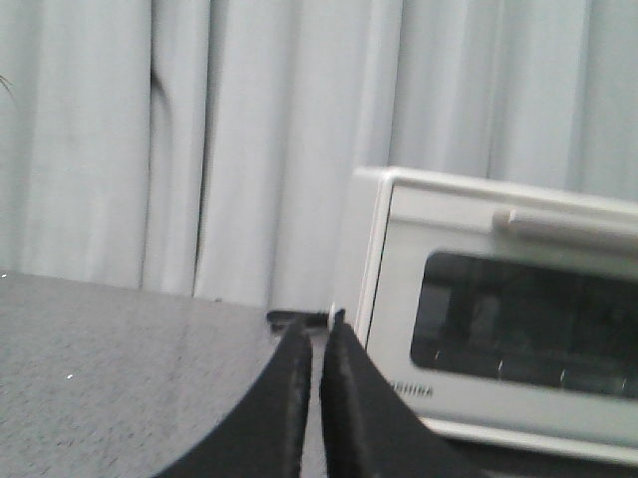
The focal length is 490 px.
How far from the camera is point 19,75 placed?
0.657 metres

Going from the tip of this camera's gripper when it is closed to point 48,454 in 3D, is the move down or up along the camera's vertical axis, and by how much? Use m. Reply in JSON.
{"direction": "down", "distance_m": 0.114}

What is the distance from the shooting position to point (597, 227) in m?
0.348

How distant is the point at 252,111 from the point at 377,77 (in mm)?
173

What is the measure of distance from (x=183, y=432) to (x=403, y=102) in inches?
20.22

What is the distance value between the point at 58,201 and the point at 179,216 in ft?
0.558

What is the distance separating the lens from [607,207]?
35.2 centimetres

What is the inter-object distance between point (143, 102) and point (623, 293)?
58.1 centimetres

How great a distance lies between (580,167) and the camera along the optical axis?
27.96 inches

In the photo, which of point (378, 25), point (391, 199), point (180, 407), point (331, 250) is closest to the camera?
point (391, 199)

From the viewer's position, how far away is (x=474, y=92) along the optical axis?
0.680 m

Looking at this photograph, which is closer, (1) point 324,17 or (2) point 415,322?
(2) point 415,322

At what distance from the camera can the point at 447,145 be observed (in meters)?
0.669

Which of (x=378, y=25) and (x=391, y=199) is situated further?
(x=378, y=25)

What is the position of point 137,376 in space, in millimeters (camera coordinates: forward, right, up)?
(428, -158, -137)

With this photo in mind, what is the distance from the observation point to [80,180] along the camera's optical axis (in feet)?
2.213

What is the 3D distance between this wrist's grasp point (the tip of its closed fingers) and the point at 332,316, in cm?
40.7

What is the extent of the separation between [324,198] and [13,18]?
0.470 metres

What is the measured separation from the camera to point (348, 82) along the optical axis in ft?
2.234

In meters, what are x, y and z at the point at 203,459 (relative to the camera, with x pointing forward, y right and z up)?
(0.062, -0.015, -0.030)

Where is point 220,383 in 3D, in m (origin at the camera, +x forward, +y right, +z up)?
(0.439, -0.088, -0.147)

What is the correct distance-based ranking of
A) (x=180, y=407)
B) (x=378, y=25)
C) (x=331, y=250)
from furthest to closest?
1. (x=331, y=250)
2. (x=378, y=25)
3. (x=180, y=407)

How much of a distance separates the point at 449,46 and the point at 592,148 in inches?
10.53

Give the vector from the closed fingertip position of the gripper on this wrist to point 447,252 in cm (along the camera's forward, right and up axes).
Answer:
(23.6, 9.2, 0.9)

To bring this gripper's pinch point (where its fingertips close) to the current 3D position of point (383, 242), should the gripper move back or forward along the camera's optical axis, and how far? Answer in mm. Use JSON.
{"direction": "forward", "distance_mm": 236}

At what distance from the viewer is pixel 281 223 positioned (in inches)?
27.81
